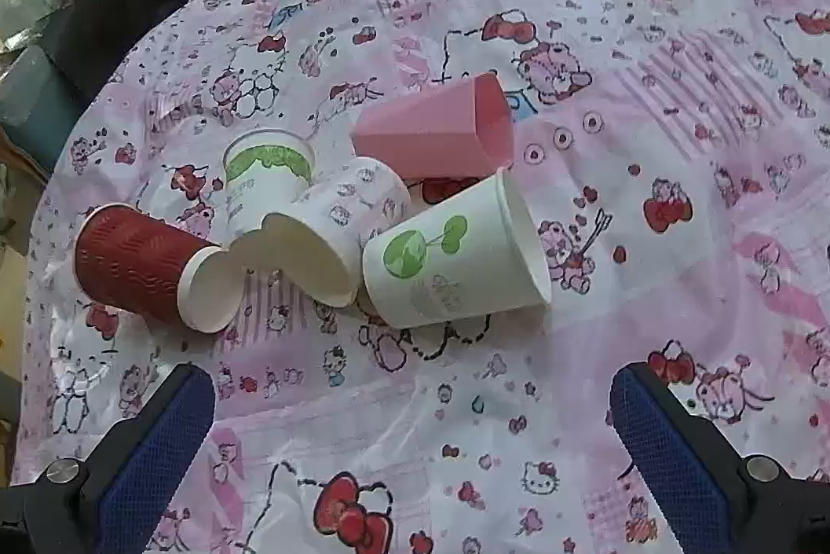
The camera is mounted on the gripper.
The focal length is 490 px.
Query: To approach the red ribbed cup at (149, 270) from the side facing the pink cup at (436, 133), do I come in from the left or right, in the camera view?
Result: right
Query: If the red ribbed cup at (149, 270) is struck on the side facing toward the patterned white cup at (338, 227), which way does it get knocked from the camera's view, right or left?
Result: left
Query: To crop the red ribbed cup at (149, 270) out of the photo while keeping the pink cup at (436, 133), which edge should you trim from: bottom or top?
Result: bottom
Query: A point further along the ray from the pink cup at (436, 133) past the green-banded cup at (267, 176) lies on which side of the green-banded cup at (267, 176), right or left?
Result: left
